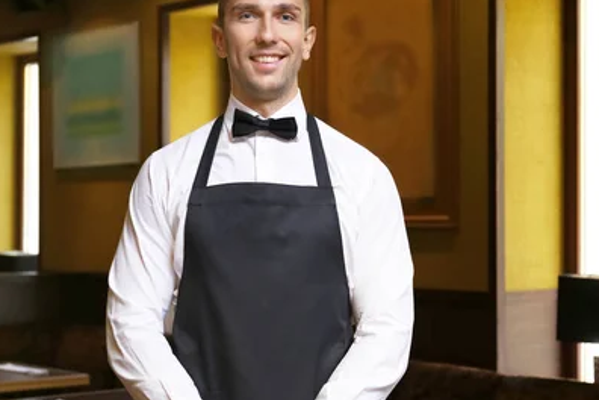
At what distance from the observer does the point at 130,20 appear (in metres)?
7.40

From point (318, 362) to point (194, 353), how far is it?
19 cm

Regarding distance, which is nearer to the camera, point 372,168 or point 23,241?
point 372,168

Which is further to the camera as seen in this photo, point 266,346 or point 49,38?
point 49,38

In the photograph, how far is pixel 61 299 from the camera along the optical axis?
7.66 meters

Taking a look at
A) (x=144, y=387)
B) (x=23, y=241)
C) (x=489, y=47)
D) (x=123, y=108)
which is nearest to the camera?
(x=144, y=387)

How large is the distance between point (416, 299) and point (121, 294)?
3.76 metres

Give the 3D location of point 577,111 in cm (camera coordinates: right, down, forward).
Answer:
(116, -37, 546)

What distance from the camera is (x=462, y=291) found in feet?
17.8

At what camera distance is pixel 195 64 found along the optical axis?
728 centimetres

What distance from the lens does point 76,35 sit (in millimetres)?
7859

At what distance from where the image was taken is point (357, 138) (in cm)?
579

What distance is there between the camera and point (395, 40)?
567 centimetres

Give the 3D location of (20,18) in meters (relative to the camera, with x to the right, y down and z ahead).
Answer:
(-1.80, -1.16, 8.39)

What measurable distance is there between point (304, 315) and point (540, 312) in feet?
11.7

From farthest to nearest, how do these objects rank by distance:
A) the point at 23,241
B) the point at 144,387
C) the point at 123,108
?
the point at 23,241
the point at 123,108
the point at 144,387

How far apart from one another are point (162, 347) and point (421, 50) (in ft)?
12.3

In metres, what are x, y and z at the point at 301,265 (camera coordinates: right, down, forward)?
(0.00, 0.10, 2.02)

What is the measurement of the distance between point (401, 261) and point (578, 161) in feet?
11.6

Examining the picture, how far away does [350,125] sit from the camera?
585 centimetres

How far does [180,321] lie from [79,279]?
5.72 m

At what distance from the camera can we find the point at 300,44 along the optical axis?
2049 mm

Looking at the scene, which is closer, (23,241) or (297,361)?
(297,361)
